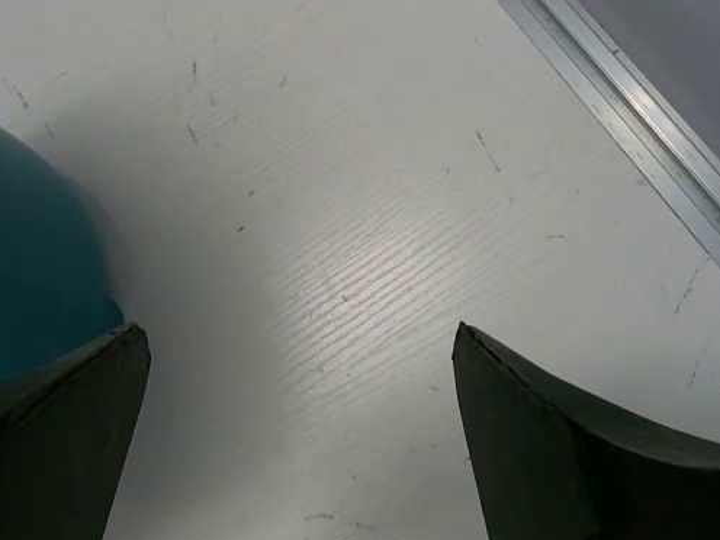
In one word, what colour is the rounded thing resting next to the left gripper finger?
Teal
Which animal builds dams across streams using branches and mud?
The beaver
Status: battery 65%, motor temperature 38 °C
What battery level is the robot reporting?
The battery level is 65%.
which is nearer, the spot at (x=302, y=22) or the spot at (x=54, y=437)
the spot at (x=54, y=437)
I need the actual distance from the metal rail @ (x=614, y=122) to the spot at (x=600, y=253), not the on-screen one.
7.1cm
What's the depth of the metal rail @ (x=614, y=122) in this frame?
30.4cm
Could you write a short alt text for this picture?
A gripper's two dark fingers hover over a scuffed, pale surface with a rounded object at one side.
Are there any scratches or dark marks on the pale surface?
Yes, small dark scuffs are scattered across it.
